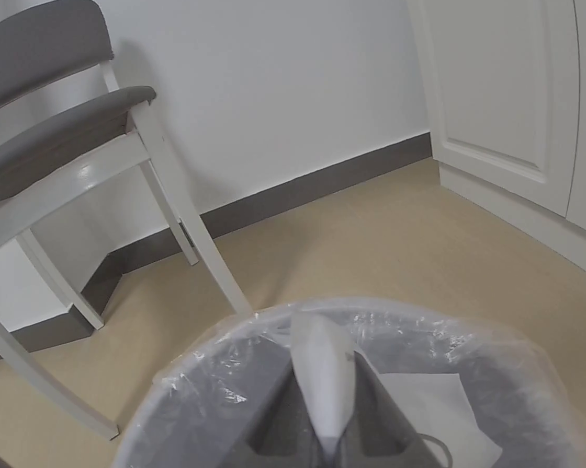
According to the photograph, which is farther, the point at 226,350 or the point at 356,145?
the point at 356,145

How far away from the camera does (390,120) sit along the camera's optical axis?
0.79m

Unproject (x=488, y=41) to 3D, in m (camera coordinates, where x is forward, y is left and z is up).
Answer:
(0.318, -0.326, 0.325)

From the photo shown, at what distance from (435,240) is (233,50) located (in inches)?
27.64

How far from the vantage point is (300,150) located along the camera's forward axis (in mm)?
794

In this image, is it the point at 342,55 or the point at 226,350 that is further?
the point at 342,55

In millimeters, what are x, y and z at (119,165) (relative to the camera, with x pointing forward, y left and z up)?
(304, 219, 81)

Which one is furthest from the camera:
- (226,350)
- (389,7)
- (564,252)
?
(389,7)

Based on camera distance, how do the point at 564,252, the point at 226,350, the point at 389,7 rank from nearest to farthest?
1. the point at 226,350
2. the point at 564,252
3. the point at 389,7

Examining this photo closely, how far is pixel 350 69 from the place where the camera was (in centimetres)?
69.8

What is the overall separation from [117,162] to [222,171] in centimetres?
49.5

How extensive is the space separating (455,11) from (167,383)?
2.148 feet

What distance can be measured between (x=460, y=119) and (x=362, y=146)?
0.36 meters

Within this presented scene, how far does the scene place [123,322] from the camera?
25.36 inches

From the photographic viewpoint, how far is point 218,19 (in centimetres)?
58.7

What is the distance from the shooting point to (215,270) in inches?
16.60

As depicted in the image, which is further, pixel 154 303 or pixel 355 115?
pixel 355 115

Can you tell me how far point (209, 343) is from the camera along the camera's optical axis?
166mm

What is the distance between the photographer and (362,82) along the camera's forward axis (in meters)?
0.72

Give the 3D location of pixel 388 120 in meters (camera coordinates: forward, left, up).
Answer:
(0.786, -0.302, 0.364)

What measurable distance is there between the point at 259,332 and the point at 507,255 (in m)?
0.49

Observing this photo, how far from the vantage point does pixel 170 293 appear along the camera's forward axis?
693 mm

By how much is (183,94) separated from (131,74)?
6.37 inches
